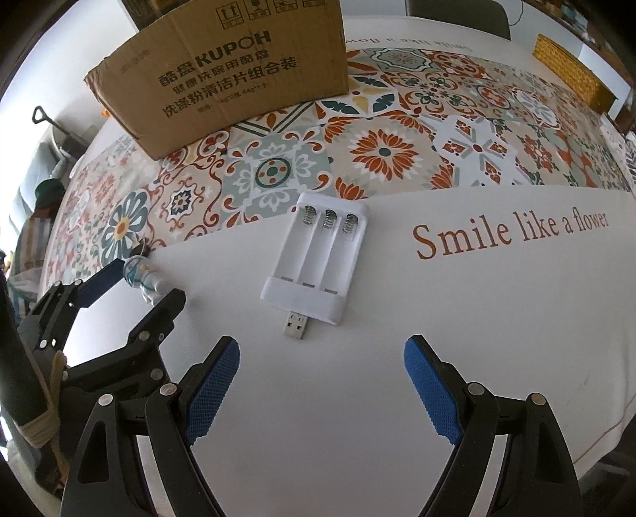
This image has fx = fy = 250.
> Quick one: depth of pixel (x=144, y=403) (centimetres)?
6.3 centimetres.
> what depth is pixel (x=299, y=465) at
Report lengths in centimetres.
11.7 centimetres.
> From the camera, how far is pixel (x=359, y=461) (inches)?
4.5 inches.
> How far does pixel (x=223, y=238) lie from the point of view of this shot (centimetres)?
17.0 centimetres.
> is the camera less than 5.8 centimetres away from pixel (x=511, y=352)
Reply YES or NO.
NO.
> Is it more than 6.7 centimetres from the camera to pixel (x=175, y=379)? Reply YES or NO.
YES.
